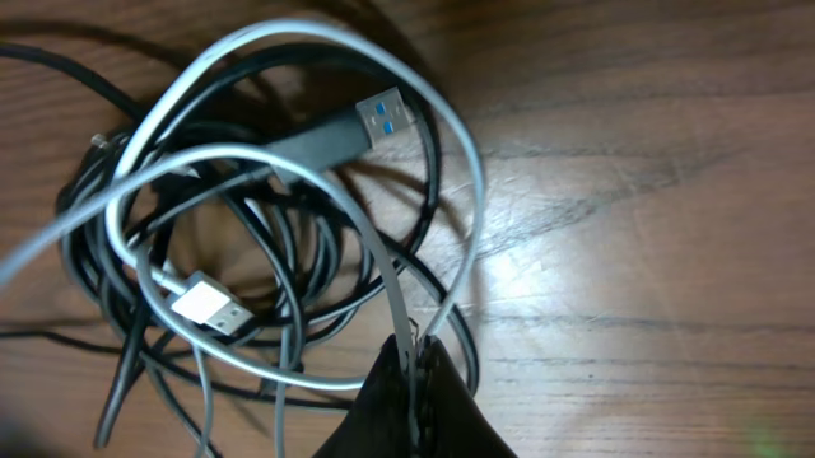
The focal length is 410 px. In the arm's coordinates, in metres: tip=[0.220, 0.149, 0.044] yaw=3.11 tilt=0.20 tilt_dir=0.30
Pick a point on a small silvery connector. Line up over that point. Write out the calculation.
Small silvery connector: pixel (208, 304)
Where the gripper would land: (436, 250)
Offset right in the image ~ -0.079 m
Offset up in the image ~ -0.020 m
Image right, in the arm's axes = (cos(yaw), sin(yaw)) = (cos(3.11), sin(3.11)) = (-1.000, 0.032)
Image up, in the arm's axes = (-sin(yaw), cos(yaw)) = (-0.032, -1.000)
Move = offset right * image right + offset up * image up = -0.079 * (-1.000, 0.032) + (-0.020) * (-0.032, -1.000) = (0.080, 0.017) m
Goal = tip + move = (0.220, 0.149) + (0.080, 0.017) = (0.300, 0.166) m
Distance to move = sqrt(0.080**2 + 0.017**2) = 0.082 m
Lined up before the move (within 0.02 m)? 0.082 >= 0.02, so no
